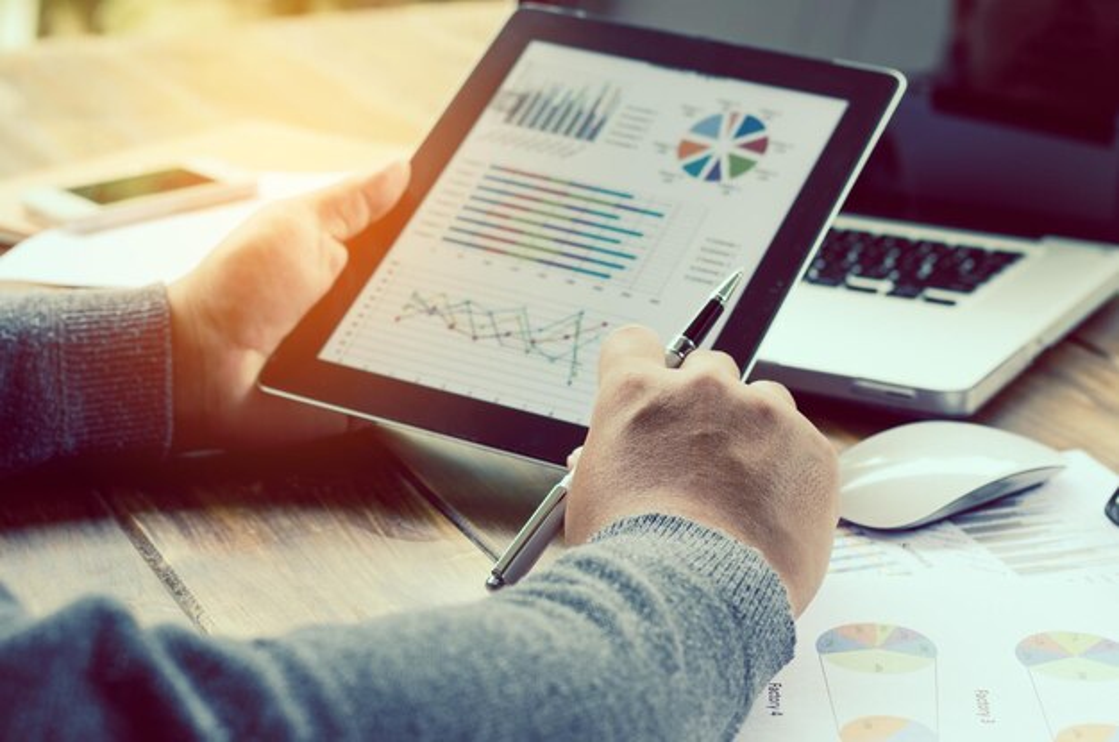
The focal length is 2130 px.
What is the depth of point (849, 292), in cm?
99.1
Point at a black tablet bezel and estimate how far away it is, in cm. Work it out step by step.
Location: (449, 136)
Endpoints: (283, 394), (889, 72)
Span in pixels = √((889 − 283)² + (394 − 72)²) = 686 px
True span ≈ 27.8 cm
Depth = focal length × true span / span in pixels = 2130 × 27.8 / 686 = 86.3 cm
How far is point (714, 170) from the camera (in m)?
0.879
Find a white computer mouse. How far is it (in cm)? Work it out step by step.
Location: (937, 472)
Endpoints: (841, 487), (1057, 453)
Span in pixels = √((1057 − 841)² + (487 − 453)²) = 219 px
True span ≈ 8.4 cm
Depth = focal length × true span / span in pixels = 2130 × 8.4 / 219 = 81.7 cm
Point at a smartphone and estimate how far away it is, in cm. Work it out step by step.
Location: (136, 195)
Endpoints: (27, 211), (254, 181)
Span in pixels = √((254 − 27)² + (211 − 181)²) = 229 px
True span ≈ 11.3 cm
Depth = focal length × true span / span in pixels = 2130 × 11.3 / 229 = 105.1 cm
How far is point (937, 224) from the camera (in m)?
1.091
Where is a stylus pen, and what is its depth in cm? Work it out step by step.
Location: (558, 496)
Endpoints: (490, 589), (740, 270)
Span in pixels = √((740 − 490)² + (589 − 270)²) = 405 px
True span ≈ 14.7 cm
Depth = focal length × true span / span in pixels = 2130 × 14.7 / 405 = 77.3 cm
